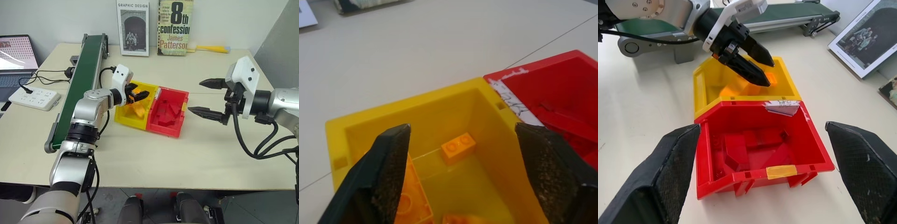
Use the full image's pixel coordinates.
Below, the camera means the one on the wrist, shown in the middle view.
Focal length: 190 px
- the small orange-yellow studded block seen at (459, 147) est. width: 2.0 cm
- longest extent of the small orange-yellow studded block seen at (459, 147): 3.4 cm
- depth to the small orange-yellow studded block seen at (459, 147): 17.5 cm
